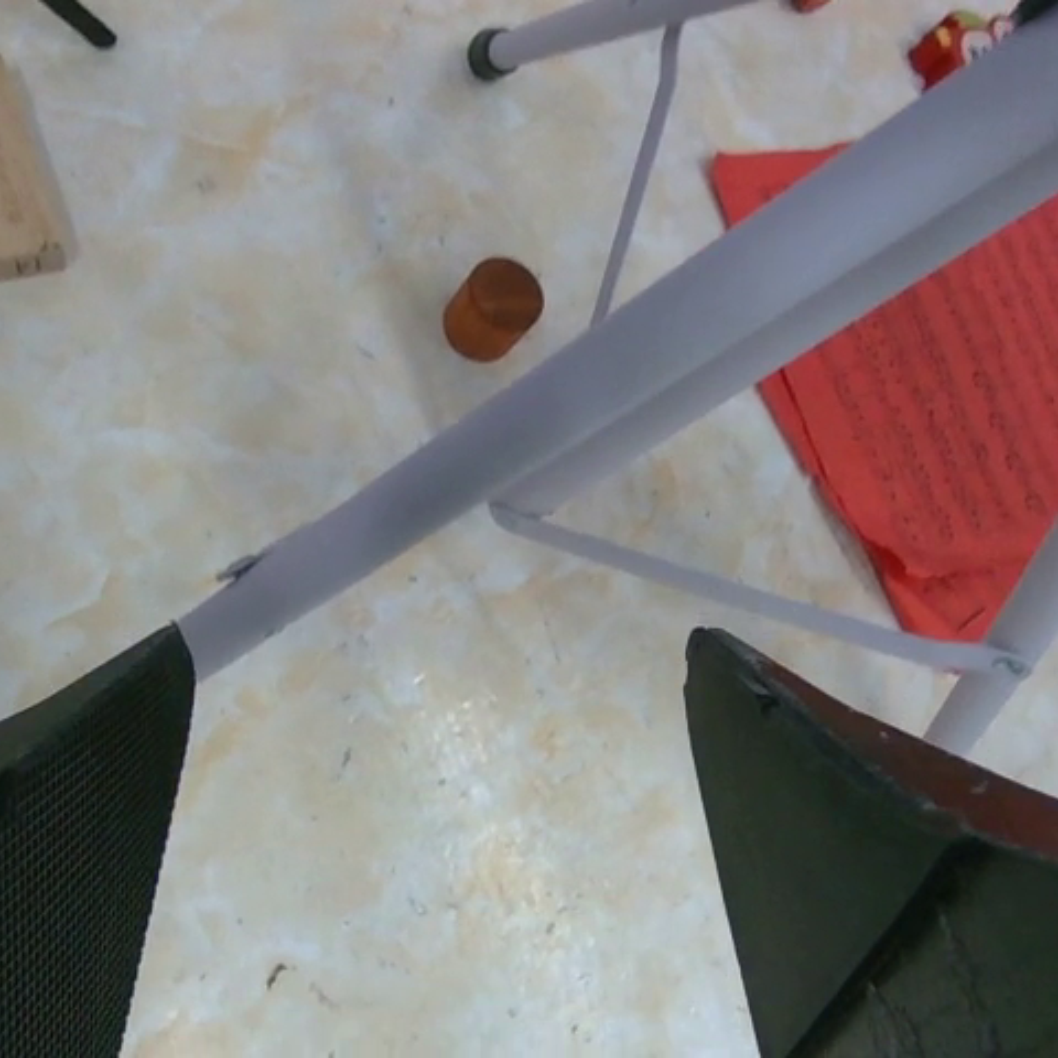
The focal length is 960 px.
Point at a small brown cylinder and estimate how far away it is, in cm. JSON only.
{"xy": [497, 303], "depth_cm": 33.6}
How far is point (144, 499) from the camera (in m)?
0.309
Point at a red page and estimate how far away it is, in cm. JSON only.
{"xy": [946, 413], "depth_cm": 43.2}
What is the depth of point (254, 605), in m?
0.177
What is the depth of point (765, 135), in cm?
44.2
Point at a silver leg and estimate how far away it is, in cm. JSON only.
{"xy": [997, 111], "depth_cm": 10.5}
